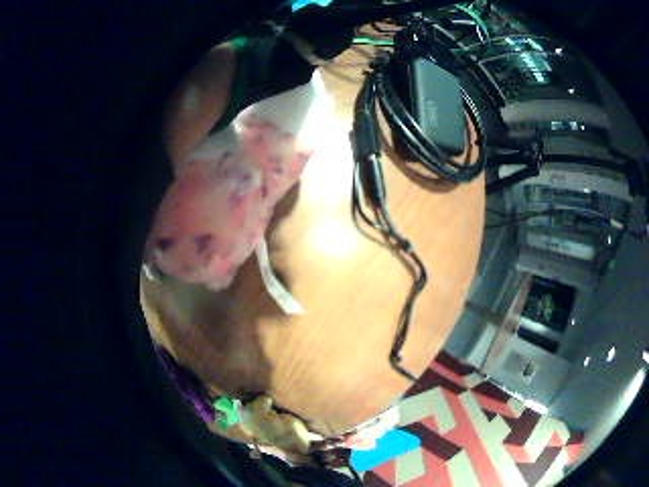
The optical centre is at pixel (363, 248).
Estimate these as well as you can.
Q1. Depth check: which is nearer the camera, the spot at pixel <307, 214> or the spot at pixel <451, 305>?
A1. spot at pixel <307, 214>

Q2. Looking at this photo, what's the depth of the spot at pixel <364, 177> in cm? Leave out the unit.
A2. 11.9

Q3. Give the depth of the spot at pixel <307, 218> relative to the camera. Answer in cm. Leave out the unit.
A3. 10.5

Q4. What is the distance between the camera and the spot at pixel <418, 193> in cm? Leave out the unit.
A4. 14.0

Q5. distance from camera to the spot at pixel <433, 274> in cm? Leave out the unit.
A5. 16.7

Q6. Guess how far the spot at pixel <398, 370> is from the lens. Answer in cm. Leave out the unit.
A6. 17.5

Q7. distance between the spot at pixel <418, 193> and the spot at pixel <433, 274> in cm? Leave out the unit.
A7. 9.2

